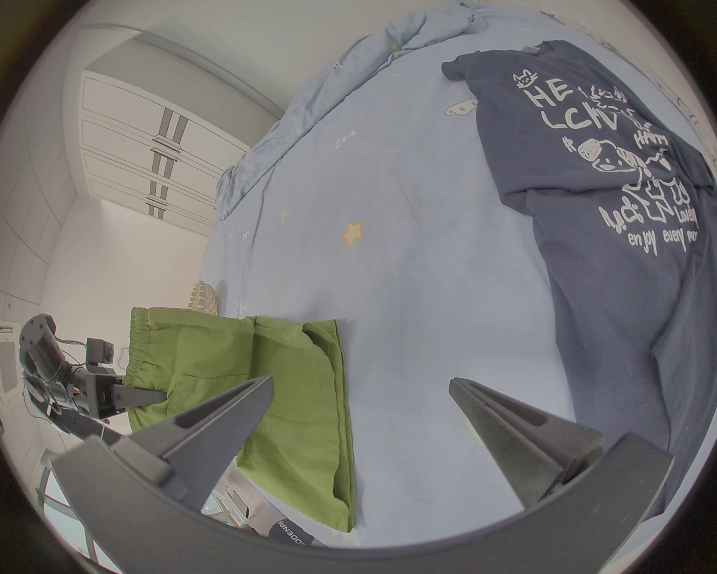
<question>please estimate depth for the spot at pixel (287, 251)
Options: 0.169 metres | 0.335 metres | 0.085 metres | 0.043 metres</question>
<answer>0.335 metres</answer>
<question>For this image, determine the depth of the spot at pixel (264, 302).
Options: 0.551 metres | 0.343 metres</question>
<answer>0.343 metres</answer>
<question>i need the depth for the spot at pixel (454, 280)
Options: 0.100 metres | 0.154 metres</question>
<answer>0.154 metres</answer>
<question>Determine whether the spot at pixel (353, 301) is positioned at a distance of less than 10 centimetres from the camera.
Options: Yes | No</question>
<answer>No</answer>
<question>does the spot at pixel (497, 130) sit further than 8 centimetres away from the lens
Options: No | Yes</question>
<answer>Yes</answer>
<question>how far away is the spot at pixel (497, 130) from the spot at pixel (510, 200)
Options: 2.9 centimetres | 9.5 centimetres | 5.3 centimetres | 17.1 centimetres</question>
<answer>9.5 centimetres</answer>
